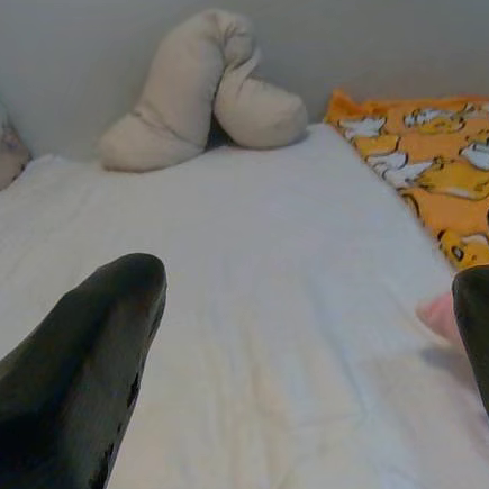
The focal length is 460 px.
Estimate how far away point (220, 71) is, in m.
1.040
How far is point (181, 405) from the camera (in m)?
0.389
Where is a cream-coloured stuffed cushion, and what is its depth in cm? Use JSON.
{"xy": [202, 96], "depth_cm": 104.5}
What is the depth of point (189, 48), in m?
1.011
